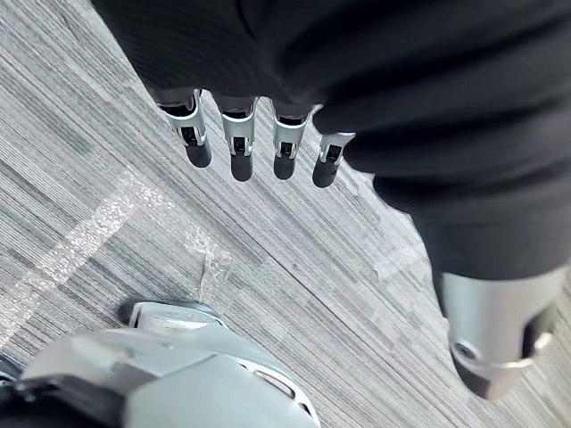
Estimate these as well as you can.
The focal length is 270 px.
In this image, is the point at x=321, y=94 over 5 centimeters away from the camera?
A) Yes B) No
A)
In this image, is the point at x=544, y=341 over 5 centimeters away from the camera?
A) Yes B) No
A)
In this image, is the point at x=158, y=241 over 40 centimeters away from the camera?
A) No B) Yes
B)
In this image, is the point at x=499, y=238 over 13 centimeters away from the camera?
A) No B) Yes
A)
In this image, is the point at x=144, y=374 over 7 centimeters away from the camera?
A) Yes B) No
A)
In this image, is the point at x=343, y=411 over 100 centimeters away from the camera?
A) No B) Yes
A)
